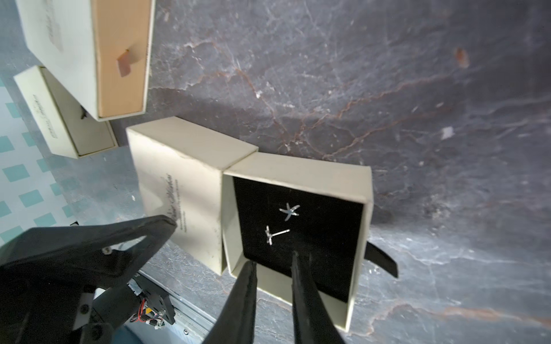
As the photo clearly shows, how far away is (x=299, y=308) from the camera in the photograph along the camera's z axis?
0.238 ft

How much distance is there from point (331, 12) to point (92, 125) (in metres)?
0.236

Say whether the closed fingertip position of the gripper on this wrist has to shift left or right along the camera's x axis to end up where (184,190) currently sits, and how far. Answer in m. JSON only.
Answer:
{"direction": "left", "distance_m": 0.053}

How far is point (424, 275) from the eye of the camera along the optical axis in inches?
3.97

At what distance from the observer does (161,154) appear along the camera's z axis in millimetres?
115

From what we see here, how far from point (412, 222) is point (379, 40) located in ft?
0.259

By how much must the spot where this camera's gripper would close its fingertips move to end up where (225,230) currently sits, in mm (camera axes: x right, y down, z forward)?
(-27, -16, 16)

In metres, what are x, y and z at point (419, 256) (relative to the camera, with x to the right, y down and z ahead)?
(0.076, 0.043, 0.098)

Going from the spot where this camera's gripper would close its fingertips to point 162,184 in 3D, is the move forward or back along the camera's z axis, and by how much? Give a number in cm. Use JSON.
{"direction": "forward", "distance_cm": 3.0}

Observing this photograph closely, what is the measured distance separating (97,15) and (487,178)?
200 millimetres

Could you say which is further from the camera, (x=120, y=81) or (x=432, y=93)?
(x=120, y=81)

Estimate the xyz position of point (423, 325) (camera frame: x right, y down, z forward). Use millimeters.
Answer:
(88, 85, 111)

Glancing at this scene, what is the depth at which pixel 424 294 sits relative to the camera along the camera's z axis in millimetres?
104

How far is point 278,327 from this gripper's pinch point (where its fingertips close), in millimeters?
131

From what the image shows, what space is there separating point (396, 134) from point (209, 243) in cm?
11.5

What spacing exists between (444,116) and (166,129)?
14.7 cm

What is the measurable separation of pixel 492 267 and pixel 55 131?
0.339 m

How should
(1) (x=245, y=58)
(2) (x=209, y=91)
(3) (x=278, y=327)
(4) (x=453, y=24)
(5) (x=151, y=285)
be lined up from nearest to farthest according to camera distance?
(4) (x=453, y=24), (1) (x=245, y=58), (2) (x=209, y=91), (3) (x=278, y=327), (5) (x=151, y=285)

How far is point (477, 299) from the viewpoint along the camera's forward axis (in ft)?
0.303

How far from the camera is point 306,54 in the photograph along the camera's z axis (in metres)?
0.091

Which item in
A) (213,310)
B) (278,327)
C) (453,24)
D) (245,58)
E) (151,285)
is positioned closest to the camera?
(453,24)

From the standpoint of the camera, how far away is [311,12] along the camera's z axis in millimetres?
85

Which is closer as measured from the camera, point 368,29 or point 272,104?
point 368,29

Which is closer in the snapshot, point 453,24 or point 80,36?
point 453,24

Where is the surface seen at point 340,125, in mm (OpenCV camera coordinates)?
(34, -19, 95)

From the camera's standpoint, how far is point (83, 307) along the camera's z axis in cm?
13.4

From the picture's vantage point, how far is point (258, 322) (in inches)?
7.94
